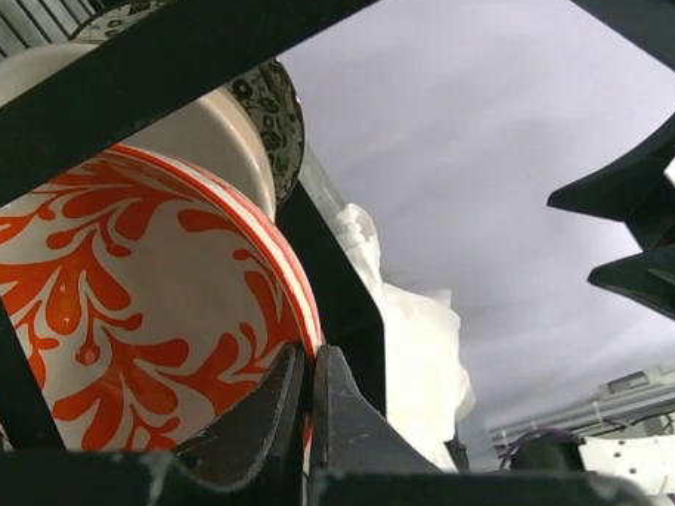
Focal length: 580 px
which farther the spot at pixel (14, 360) or the spot at pixel (597, 83) = The spot at pixel (597, 83).
which farther the spot at pixel (21, 381) or the spot at pixel (499, 22) = The spot at pixel (499, 22).
which farther the spot at pixel (597, 44) or the spot at pixel (442, 238) = The spot at pixel (442, 238).
the spot at pixel (597, 83) to the spot at pixel (21, 381) straight line = 0.698 m.
